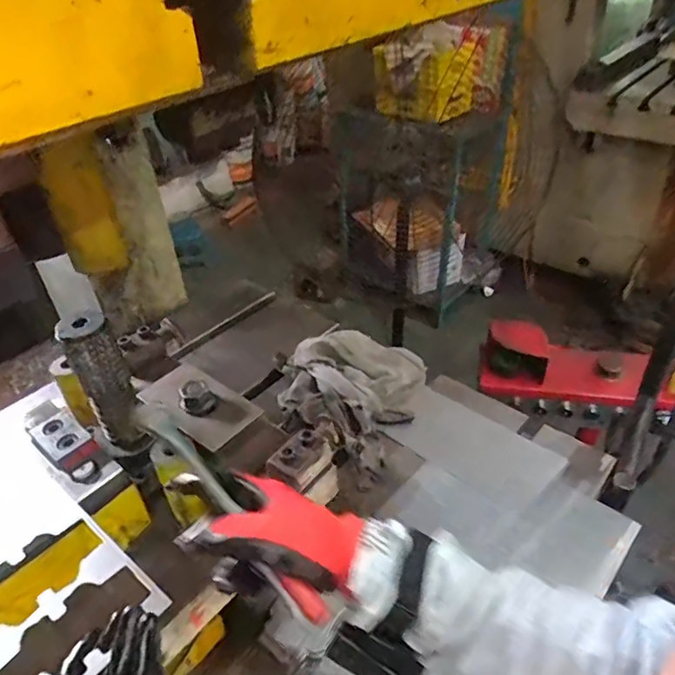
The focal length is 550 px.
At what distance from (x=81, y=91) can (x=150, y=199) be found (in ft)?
2.855

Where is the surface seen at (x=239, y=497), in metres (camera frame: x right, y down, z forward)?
(-0.074, 0.122, 0.417)

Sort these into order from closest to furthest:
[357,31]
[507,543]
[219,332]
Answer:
[357,31], [507,543], [219,332]

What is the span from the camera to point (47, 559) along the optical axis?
19.22 inches

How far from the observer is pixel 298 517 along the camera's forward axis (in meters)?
0.394

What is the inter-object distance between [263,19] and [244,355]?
2.662 feet

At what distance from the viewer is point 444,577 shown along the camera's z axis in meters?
0.368

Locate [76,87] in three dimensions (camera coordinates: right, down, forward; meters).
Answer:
(-0.070, -0.067, 0.148)

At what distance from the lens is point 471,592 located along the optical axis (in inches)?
14.23

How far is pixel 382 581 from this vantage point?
1.216 ft

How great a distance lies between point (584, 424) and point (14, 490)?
1.167m

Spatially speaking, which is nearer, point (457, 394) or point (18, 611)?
point (18, 611)

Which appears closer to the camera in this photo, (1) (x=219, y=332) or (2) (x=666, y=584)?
(1) (x=219, y=332)

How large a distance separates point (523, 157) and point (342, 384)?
5.513 ft

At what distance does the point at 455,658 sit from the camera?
36.8cm

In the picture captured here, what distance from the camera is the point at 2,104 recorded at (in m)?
0.136

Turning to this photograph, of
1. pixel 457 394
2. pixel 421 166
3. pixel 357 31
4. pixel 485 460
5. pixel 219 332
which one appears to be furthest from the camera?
pixel 421 166

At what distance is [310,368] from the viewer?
33.92 inches

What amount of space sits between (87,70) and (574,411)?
1294mm

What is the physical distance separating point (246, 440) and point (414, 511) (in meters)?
0.264

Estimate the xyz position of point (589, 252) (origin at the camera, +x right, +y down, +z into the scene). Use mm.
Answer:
(1234, -416, 2688)

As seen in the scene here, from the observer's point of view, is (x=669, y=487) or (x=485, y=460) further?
(x=669, y=487)

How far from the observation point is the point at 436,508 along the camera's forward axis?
0.738 m
